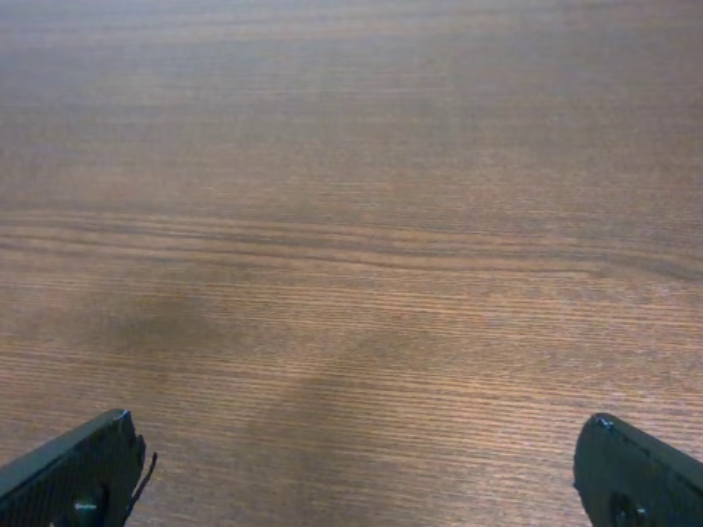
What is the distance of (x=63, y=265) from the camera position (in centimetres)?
29.4

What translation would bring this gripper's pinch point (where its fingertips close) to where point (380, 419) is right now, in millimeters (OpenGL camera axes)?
(12, -36, -120)

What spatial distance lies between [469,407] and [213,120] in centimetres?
29.3

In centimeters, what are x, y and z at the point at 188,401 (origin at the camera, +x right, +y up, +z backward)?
(-7.9, -6.7, -22.9)

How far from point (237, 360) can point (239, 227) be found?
0.094 meters

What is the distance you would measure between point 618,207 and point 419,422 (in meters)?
0.180

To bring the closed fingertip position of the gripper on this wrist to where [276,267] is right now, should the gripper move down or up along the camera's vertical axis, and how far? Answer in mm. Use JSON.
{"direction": "up", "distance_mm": 32}

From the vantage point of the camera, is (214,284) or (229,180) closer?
(214,284)

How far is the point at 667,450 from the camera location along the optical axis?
74mm

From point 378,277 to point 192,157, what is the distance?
0.179 metres

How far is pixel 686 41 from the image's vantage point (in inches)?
15.22

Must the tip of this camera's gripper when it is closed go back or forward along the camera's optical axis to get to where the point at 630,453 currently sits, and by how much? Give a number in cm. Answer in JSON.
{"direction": "back", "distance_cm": 1.8}

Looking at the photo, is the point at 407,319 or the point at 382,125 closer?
the point at 407,319

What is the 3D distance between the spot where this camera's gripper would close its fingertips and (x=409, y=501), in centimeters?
11.8

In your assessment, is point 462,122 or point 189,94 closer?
point 462,122

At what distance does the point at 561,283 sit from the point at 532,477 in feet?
0.341

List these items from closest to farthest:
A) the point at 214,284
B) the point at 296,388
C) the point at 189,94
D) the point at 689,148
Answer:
the point at 296,388, the point at 214,284, the point at 689,148, the point at 189,94

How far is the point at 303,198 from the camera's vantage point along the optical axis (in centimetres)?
31.1

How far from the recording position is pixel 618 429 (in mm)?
82

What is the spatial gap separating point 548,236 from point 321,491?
18.3cm

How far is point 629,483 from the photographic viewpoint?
0.254ft

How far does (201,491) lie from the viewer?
0.665ft

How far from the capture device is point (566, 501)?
0.186 m

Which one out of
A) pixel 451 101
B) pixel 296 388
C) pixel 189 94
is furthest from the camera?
pixel 189 94

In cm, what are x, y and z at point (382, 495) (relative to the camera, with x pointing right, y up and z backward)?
(1.3, -9.5, -19.4)

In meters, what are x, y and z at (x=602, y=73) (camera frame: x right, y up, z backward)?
(0.198, 0.150, -0.369)

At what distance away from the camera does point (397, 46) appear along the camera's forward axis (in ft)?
1.396
